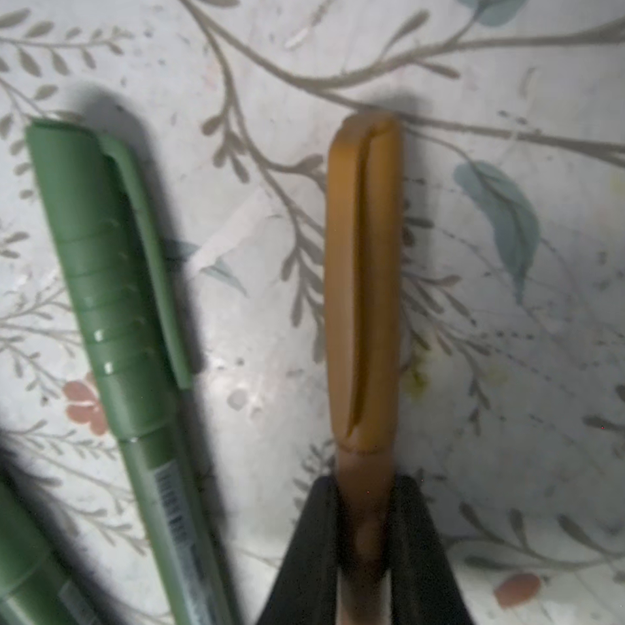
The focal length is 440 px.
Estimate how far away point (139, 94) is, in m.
0.09
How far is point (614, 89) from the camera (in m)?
0.08
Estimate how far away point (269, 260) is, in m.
0.09
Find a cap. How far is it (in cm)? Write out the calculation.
Location: (363, 278)
Edge pixels: (324, 282), (399, 283)
Span in pixels = √((399 − 324)² + (283 − 282)²) = 75 px
Physical span ≈ 1.3 cm
Distance from the camera = focal length × physical span / span in pixels = 440 × 1.3 / 75 = 7.6 cm
